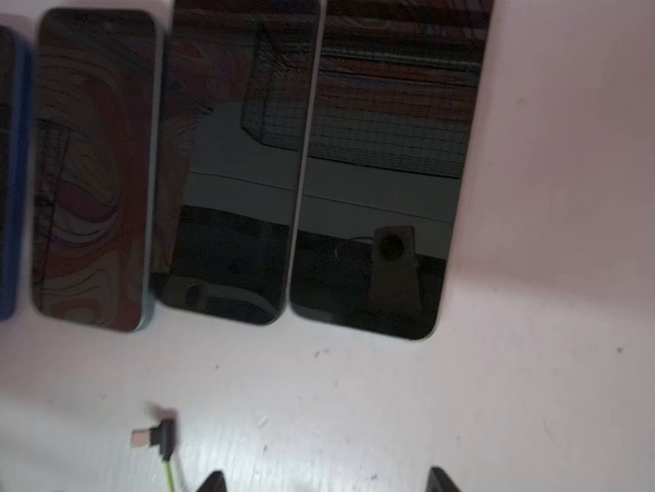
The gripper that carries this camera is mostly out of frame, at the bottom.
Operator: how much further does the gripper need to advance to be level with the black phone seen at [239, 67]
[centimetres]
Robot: 13.1 cm
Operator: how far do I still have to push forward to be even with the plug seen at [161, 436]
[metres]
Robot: 0.074 m
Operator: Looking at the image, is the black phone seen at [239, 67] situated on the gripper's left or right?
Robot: left
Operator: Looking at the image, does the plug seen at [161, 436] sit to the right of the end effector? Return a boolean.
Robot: false
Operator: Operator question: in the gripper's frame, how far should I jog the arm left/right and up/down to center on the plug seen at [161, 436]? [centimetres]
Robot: 9.1 cm left, 6.4 cm down
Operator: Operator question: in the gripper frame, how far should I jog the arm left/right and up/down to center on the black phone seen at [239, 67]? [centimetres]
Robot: 4.4 cm left, 9.9 cm up
